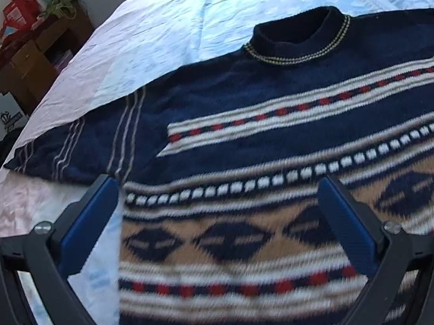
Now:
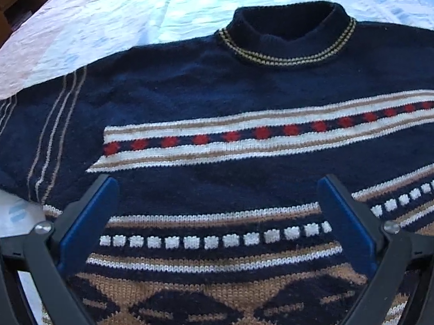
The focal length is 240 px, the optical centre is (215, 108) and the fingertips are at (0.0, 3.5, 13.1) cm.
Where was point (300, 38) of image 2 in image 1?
[306, 40]
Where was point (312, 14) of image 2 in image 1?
[314, 19]
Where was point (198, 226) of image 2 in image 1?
[240, 176]
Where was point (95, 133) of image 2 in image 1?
[160, 130]
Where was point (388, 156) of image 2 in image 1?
[380, 114]
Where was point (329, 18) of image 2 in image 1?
[326, 19]
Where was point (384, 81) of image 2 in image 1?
[377, 60]
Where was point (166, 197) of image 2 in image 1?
[217, 161]
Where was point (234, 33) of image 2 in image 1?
[255, 45]
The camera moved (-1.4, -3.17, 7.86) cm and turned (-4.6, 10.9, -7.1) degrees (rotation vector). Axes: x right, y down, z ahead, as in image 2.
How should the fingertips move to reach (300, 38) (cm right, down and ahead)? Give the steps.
Same point in image 1: (306, 40)
Lens distortion: too large to triangulate
Depth by eye ≈ 25.5 cm
Right of the camera ≈ 9.7 cm
Down from the camera ≈ -8.0 cm
Offset = (right, down, depth) - fingertips = (9.7, -8.0, 25.5) - (0.0, 3.5, 13.1) = (9.7, -11.5, 12.4) cm
Would the fingertips close on that exact spot? no
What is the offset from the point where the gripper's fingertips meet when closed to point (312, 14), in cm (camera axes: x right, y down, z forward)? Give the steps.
Same point in image 1: (314, 19)
Lens distortion: too large to triangulate
Depth by eye ≈ 26.0 cm
Right of the camera ≈ 11.9 cm
Down from the camera ≈ -11.5 cm
Offset = (right, down, depth) - fingertips = (11.9, -11.5, 26.0) - (0.0, 3.5, 13.1) = (11.9, -15.0, 12.9) cm
Would the fingertips close on that exact spot? no
